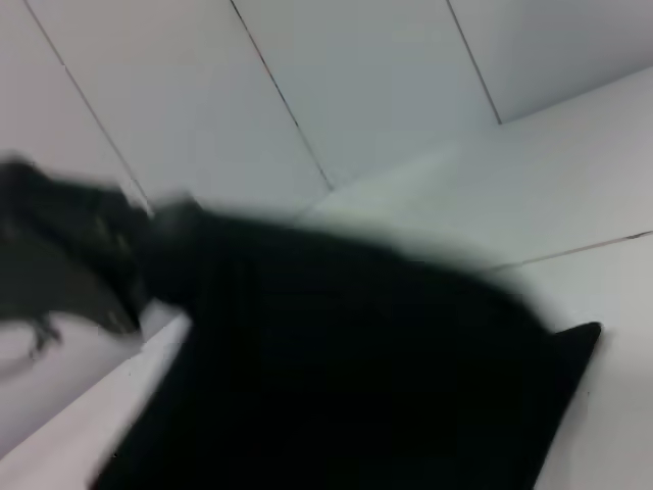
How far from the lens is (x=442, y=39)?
1.033 meters

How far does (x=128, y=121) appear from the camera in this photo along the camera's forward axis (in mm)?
1011

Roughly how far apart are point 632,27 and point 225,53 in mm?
690

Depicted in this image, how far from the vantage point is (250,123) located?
1188 millimetres

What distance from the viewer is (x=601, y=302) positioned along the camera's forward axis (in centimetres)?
38.1

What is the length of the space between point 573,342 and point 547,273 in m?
0.116

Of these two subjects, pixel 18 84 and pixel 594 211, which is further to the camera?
pixel 18 84

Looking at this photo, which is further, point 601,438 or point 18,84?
point 18,84

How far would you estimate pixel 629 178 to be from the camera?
547mm

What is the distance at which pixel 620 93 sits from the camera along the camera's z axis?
849 millimetres

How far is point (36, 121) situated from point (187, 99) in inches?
10.58

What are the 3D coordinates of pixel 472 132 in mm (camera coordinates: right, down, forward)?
(247, -201, 1091)

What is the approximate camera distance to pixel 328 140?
124.9 cm

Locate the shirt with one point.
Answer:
(357, 378)

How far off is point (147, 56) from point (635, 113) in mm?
760

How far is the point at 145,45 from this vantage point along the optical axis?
41.51 inches

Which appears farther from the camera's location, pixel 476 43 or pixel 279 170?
pixel 279 170

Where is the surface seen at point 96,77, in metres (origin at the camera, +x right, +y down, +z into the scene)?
(-0.373, -0.267, 0.985)
